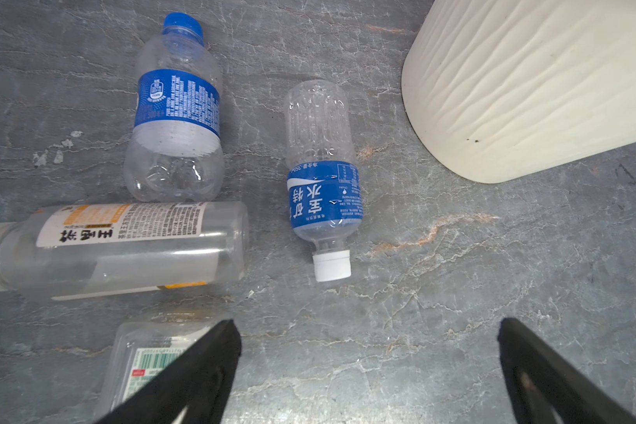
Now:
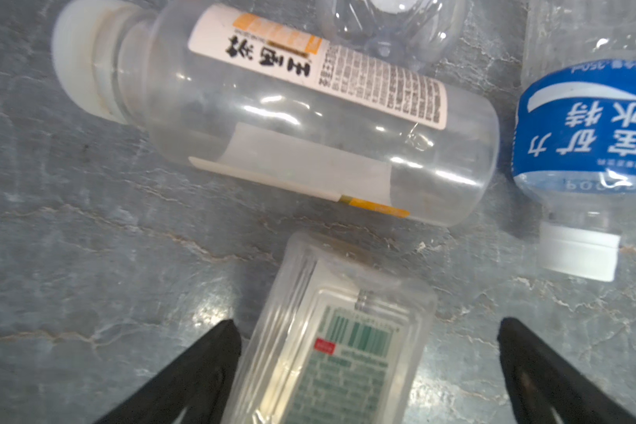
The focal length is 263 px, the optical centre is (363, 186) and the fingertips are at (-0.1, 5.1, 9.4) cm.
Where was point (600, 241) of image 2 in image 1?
[340, 256]
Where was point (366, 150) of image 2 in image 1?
[157, 260]
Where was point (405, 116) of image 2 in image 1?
[174, 237]
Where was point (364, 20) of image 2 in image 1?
[152, 187]
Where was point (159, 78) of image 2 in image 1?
[20, 265]
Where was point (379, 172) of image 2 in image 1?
[170, 268]
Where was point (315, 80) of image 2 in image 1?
[116, 236]
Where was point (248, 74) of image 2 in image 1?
[74, 247]
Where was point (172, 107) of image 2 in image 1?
[33, 276]
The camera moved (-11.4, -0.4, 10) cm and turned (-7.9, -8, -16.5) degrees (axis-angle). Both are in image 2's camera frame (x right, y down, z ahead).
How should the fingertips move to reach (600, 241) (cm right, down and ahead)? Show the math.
Match in image 1: (340, 256)
Lens distortion: small
Without the rotation = (340, 256) rotated by (7.9, 8, 16.5) degrees = (363, 215)
Parallax in x = 363 - 600 = -237 px
Pixels from centre = 363 - 363 = 0 px
Depth = (focal length * move right - pixels from centre * move ahead) / parallax = (263 * (-11.4) - 0 * 10) / (-237) = (-2998.2 - 0) / (-237) = -2998.2 / (-237) = 12.7 cm
Right of the camera ≈ 11.5 cm
Down from the camera ≈ 2.5 cm
From the fingertips = (right, down, depth) - fingertips = (11.5, 2.5, 12.7) - (-0.1, 5.1, 9.4) = (11.6, -2.6, 3.3) cm
If I closed now, would that point be between the fingertips? no
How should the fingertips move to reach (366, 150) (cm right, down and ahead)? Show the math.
Match in image 1: (157, 260)
Lens distortion: small
Without the rotation = (157, 260) rotated by (7.9, 8, 16.5) degrees = (207, 168)
Parallax in x = 207 - 366 = -159 px
Pixels from centre = 207 - 363 = -156 px
Depth = (focal length * move right - pixels from centre * move ahead) / parallax = (263 * (-11.4) - (-156) * 10) / (-159) = (-2998.2 - (-1560)) / (-159) = -1438.2 / (-159) = 9.0 cm
Right of the camera = (x - centre x) * depth / focal length = (366 - 363) * 9.0 / 263 = 0.1 cm
Down from the camera = (y - centre y) * depth / focal length = (150 - 186) * 9.0 / 263 = -1.2 cm
From the fingertips = (right, down, depth) - fingertips = (0.1, -1.2, 9.0) - (-0.1, 5.1, 9.4) = (0.2, -6.3, -0.4) cm
If I closed now, would that point be between the fingertips? no
